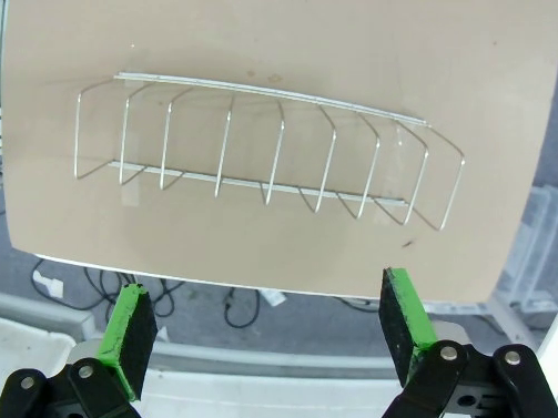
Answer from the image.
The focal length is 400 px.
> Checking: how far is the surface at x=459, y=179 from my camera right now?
39.8 centimeters
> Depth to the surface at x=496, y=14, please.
33.9 centimeters
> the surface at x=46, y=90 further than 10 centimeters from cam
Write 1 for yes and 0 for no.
1
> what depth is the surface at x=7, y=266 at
147.3 centimeters
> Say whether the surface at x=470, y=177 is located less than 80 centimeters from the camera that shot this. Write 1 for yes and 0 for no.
1
